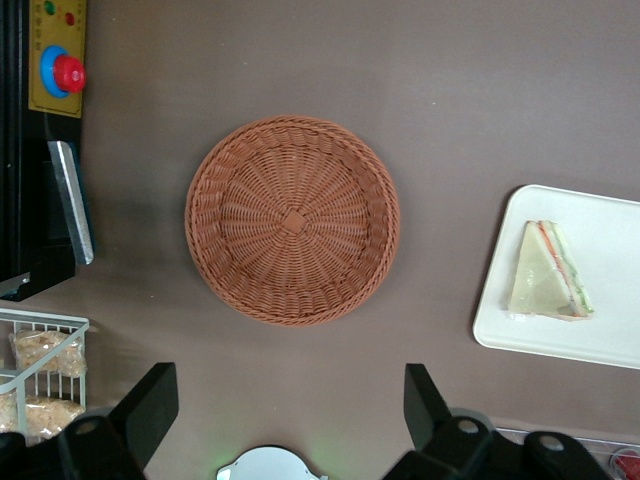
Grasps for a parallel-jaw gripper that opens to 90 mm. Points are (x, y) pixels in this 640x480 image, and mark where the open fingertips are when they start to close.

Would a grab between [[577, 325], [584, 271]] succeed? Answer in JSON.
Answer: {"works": true}

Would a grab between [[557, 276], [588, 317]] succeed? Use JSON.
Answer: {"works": true}

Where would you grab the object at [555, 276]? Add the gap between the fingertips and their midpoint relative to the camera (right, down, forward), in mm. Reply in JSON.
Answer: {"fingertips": [[567, 331], [581, 271]], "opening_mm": 88, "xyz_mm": [346, 78, 531]}

